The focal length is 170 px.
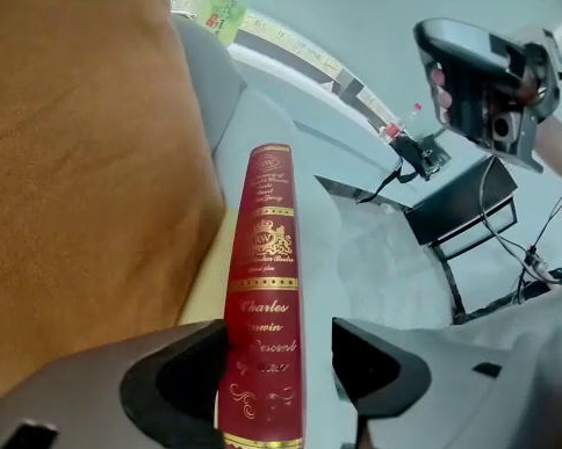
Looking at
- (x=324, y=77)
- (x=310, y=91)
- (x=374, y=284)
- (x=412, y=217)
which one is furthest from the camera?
(x=412, y=217)

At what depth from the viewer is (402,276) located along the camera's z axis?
3.072 ft

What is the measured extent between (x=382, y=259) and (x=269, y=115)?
917mm

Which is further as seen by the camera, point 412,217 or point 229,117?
point 412,217

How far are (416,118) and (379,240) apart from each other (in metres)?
0.80

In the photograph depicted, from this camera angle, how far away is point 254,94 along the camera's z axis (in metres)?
0.33

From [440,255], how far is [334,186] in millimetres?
1555

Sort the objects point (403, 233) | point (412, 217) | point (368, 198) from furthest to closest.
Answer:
point (412, 217) > point (403, 233) > point (368, 198)

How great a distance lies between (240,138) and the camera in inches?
12.47

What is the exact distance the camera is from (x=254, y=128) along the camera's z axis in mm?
326

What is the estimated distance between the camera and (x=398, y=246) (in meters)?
1.08

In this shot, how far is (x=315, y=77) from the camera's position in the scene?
24.30 inches

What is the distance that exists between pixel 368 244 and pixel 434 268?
43.92 inches

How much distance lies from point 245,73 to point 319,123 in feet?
0.93

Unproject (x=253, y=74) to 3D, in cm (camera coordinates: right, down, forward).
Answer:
(-6.3, -35.9, 34.8)

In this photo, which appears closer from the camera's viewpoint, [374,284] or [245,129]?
[245,129]

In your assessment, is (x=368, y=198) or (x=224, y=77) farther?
(x=368, y=198)

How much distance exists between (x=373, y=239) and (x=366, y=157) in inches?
18.40

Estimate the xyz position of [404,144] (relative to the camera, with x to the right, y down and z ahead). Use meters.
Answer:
(0.642, -0.423, 0.770)

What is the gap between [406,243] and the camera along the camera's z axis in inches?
46.50

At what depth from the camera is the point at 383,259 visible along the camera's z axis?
0.90m

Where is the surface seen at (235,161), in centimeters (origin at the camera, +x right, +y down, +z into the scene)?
(-8.5, -11.8, 31.3)

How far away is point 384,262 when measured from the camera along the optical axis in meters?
0.90
